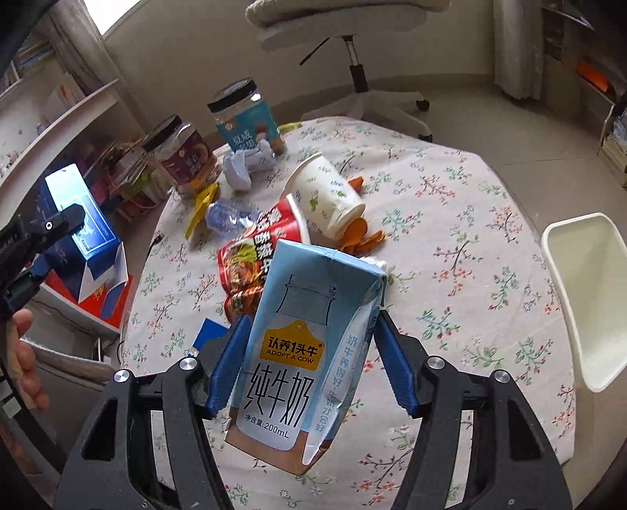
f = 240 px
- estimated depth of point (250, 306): 19.7 cm.
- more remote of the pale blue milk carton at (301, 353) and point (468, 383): The pale blue milk carton at (301, 353).
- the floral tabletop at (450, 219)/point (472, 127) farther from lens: Point (472, 127).
